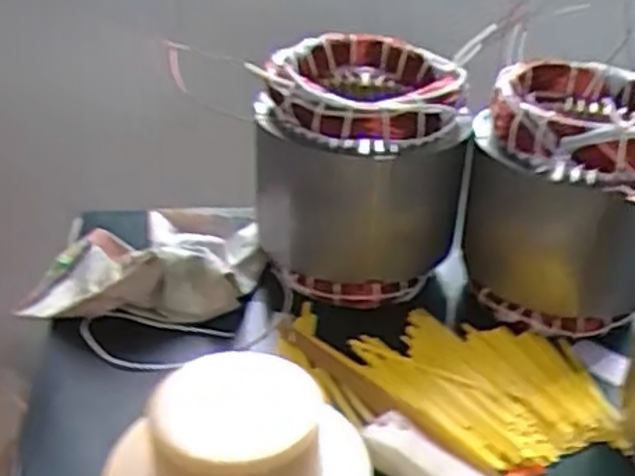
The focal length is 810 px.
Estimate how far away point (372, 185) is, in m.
0.53
